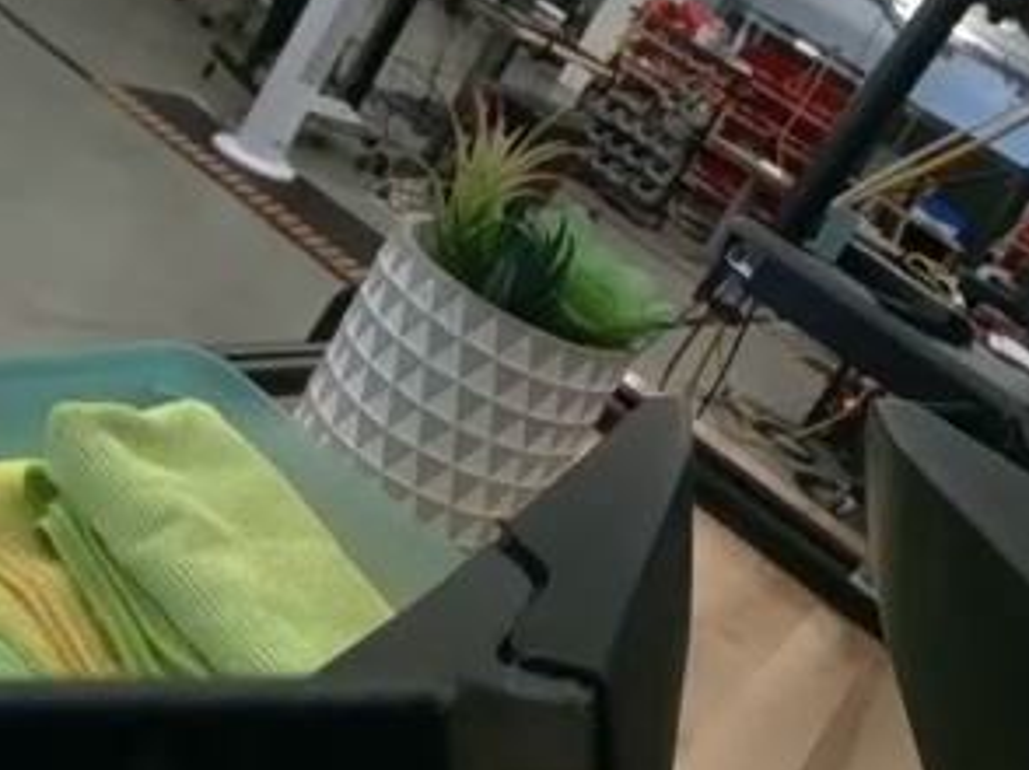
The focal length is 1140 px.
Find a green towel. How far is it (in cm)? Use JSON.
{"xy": [229, 593], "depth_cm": 32.1}
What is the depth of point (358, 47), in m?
3.533
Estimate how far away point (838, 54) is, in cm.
393.0
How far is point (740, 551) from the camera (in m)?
0.602
